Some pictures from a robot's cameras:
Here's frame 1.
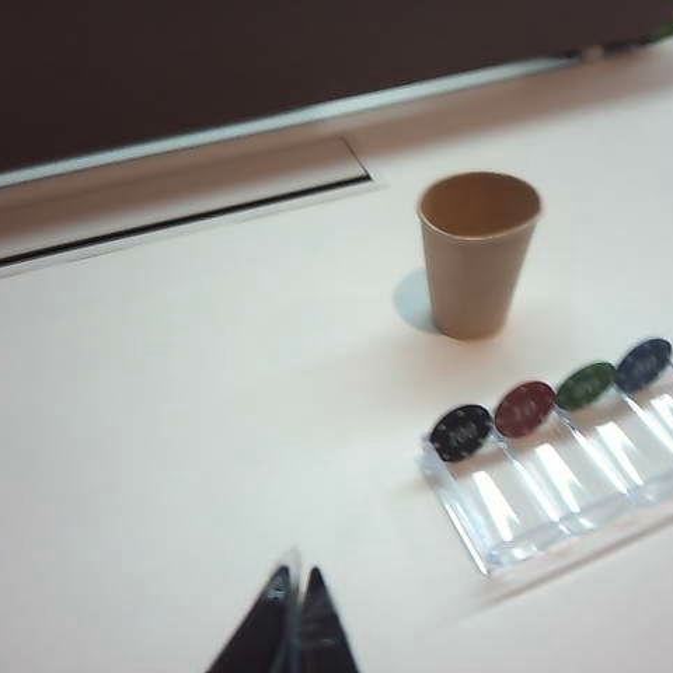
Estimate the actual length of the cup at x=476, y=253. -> 0.109 m
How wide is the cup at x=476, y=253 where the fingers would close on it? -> 0.064 m
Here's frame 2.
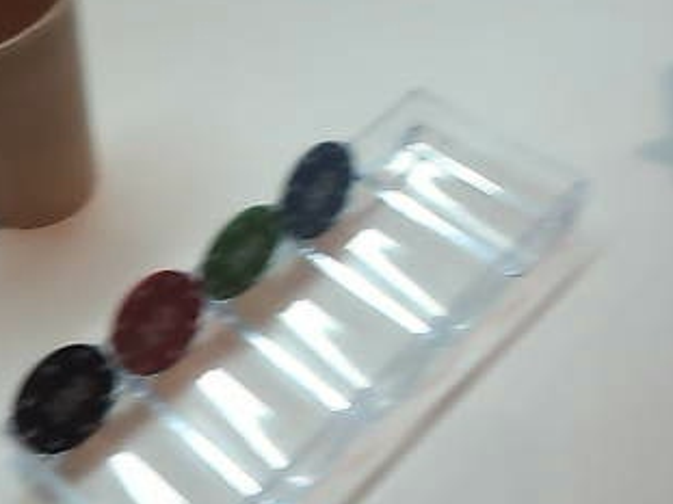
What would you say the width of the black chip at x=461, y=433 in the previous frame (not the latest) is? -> 0.035 m
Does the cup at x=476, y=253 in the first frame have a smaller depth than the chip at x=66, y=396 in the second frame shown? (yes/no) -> No
